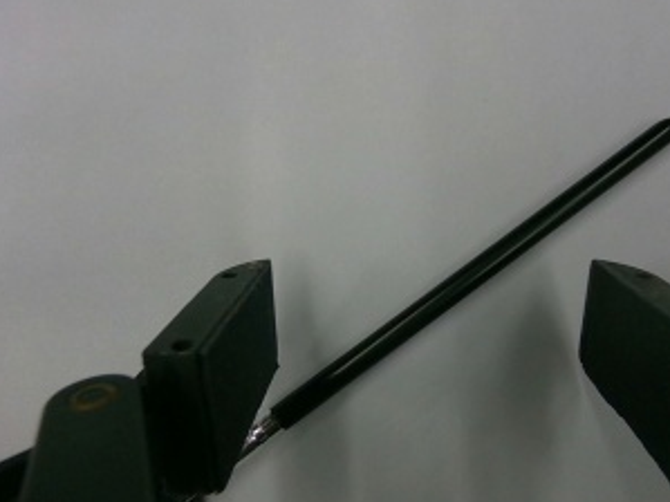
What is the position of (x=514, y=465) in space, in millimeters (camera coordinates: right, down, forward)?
(39, 47, 101)

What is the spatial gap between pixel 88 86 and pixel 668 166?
0.148 metres

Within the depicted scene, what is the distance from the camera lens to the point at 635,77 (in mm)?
115

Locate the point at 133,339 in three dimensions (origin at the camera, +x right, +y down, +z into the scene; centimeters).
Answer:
(-4.6, 2.1, 11.8)

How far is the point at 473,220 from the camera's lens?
0.113 meters

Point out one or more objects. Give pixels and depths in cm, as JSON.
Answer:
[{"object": "black rod", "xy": [476, 272], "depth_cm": 10.9}]

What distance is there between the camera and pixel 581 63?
11.8cm

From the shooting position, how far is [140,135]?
0.128 meters

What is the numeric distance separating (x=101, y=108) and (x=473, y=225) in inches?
3.90

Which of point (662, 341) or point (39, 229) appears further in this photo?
point (39, 229)

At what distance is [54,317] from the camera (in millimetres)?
121

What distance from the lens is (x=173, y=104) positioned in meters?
0.129

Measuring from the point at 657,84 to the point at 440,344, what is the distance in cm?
8.6

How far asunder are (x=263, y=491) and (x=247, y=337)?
0.047 metres

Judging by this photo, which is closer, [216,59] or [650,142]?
[650,142]

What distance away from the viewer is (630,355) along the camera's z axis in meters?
0.075

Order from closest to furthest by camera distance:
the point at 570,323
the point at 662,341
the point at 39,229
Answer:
the point at 662,341 → the point at 570,323 → the point at 39,229

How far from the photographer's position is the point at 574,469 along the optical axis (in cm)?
9.9
